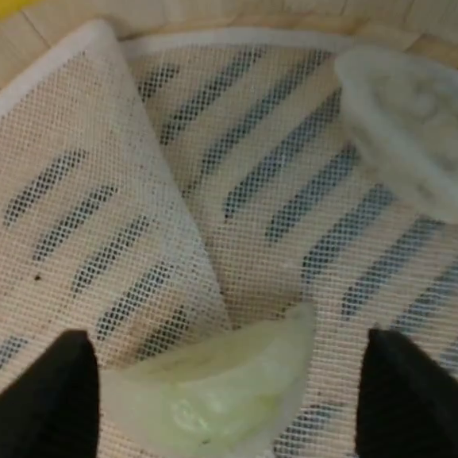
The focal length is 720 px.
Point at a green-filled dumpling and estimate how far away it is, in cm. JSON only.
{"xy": [211, 402], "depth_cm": 16.2}
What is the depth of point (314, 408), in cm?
18.0
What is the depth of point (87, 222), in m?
0.196
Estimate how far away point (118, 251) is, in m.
0.193
